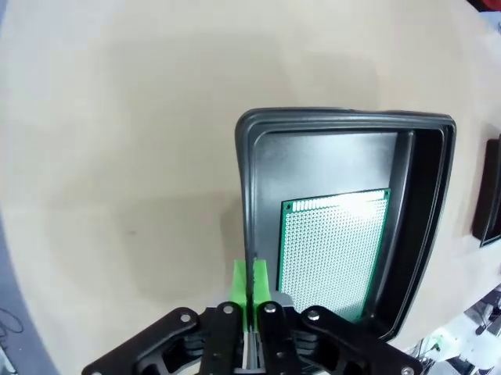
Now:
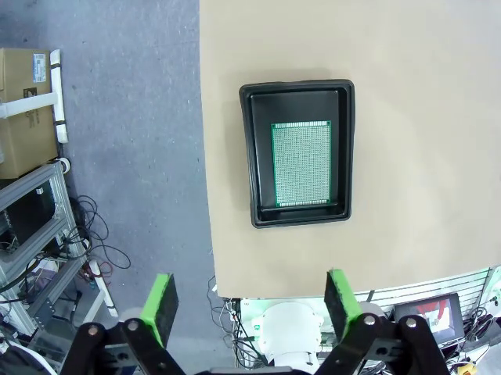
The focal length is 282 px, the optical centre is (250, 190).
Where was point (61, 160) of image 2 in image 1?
out of view
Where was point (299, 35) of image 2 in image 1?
[150, 38]
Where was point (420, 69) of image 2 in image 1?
[358, 98]
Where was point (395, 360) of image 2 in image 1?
on the gripper
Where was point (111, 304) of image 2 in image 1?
[13, 370]
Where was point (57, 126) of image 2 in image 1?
out of view
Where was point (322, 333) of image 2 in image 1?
out of view
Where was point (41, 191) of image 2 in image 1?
out of view
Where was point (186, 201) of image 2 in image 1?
hidden
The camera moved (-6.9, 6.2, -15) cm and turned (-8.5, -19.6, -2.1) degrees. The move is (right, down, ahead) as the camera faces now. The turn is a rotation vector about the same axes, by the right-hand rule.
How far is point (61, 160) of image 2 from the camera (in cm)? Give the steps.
Match in image 1: out of view, so can't triangulate
Depth by eye ≈ 124.9 cm
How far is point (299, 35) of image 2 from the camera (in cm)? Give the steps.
Match in image 1: (150, 38)
Lens distortion: too large to triangulate
Depth by eye ≈ 31.4 cm
